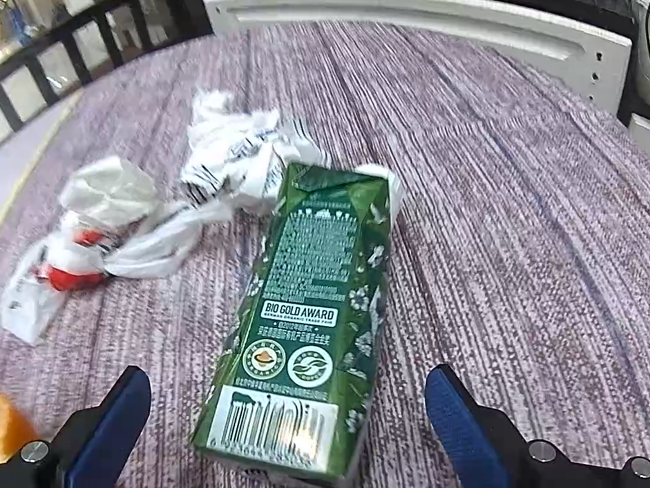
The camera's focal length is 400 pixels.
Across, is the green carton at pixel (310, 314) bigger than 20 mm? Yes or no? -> Yes.
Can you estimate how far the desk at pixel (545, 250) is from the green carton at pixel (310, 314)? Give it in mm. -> 132 mm.
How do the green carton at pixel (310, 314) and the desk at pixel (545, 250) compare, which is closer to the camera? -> The green carton.
